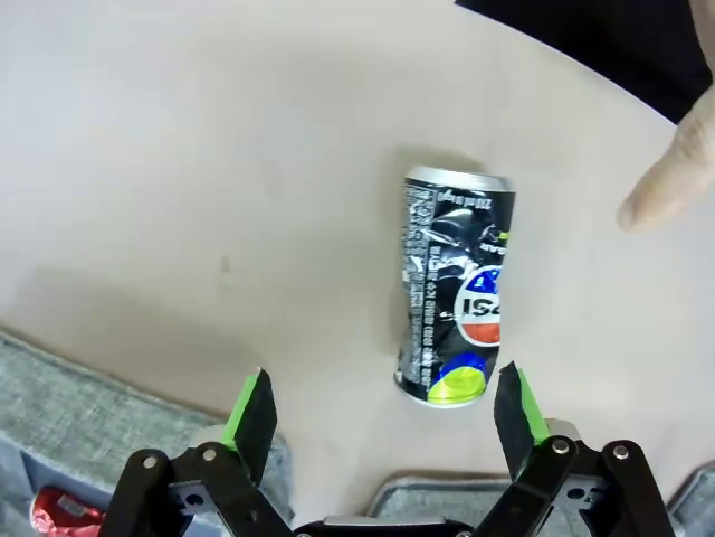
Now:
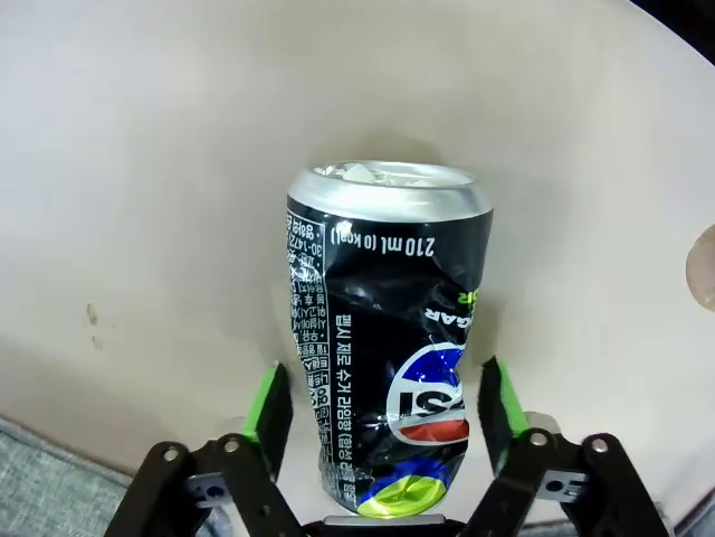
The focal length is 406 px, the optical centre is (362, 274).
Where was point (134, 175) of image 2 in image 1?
[287, 163]
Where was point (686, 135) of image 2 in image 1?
[641, 164]
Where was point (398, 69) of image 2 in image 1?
[463, 118]
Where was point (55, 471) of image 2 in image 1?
[142, 411]
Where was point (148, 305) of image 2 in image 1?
[278, 258]
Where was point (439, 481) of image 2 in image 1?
[482, 374]
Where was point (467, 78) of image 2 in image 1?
[502, 126]
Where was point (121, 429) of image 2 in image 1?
[219, 368]
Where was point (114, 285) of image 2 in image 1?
[253, 241]
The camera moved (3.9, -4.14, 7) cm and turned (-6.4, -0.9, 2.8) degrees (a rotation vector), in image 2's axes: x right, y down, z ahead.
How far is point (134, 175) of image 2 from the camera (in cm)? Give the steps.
Same point in image 1: (287, 163)
Lens distortion: too large to triangulate
Estimated depth ~ 11.9 cm
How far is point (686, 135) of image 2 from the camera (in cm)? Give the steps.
Same point in image 1: (641, 164)
Lens distortion: too large to triangulate
Estimated depth ~ 11.8 cm
